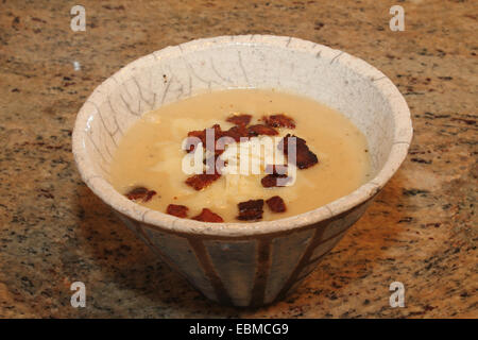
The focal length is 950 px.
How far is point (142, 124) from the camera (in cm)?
47.1
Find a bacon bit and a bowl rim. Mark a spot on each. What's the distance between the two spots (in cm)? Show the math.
Bacon bit: pixel (301, 152), depth ~ 44.1 cm
Bowl rim: pixel (260, 225), depth ~ 36.8 cm
Offset across the image ~ 3.6 cm
Depth offset = 44.1 - 36.8 = 7.3 cm
Distance = sqrt(offset across the image**2 + depth offset**2) = sqrt(3.6**2 + 7.3**2) = 8.1 cm
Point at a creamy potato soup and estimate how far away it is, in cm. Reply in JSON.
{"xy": [240, 157], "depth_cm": 43.9}
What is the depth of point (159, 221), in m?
0.373
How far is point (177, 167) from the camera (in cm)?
44.1
